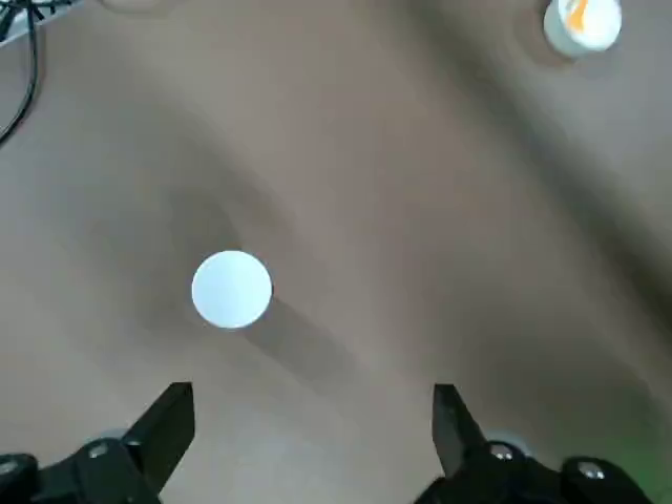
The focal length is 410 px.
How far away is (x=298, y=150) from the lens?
0.521 meters

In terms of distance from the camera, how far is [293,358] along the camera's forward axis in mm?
489

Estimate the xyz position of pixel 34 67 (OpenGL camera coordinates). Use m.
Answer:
(-0.336, 0.210, -0.447)

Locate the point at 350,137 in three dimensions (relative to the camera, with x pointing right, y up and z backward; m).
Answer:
(0.016, 0.161, -0.543)

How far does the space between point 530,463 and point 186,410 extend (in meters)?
0.105

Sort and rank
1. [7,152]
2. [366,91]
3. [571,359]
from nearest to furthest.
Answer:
[7,152], [366,91], [571,359]

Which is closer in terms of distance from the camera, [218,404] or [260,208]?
[218,404]

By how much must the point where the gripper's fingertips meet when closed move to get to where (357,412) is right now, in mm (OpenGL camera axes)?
(33, -140, -347)

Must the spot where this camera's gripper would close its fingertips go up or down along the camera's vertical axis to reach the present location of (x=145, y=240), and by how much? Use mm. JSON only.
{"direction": "up", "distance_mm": 70}

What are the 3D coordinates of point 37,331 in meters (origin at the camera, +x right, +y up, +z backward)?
(-0.313, -0.077, -0.420)

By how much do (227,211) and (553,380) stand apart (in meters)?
0.514

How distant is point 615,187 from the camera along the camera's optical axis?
663 mm

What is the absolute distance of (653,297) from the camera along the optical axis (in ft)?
2.159

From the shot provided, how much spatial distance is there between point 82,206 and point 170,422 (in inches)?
16.21

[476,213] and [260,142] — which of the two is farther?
[476,213]

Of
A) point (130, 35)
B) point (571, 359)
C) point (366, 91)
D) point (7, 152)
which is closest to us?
point (7, 152)

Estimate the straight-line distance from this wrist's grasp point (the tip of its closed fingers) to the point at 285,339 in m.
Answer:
0.341

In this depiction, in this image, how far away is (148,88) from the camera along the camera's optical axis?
479mm

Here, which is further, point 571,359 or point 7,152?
point 571,359

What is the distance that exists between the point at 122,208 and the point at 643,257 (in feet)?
2.538

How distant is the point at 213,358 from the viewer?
46.4 centimetres

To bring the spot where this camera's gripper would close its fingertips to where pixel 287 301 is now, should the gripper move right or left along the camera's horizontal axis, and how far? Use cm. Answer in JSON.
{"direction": "left", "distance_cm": 5.3}

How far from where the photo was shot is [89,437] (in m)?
0.422

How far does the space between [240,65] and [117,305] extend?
32.6 centimetres

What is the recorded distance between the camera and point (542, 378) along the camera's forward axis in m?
0.582

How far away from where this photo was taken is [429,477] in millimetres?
519

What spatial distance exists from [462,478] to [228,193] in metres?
0.453
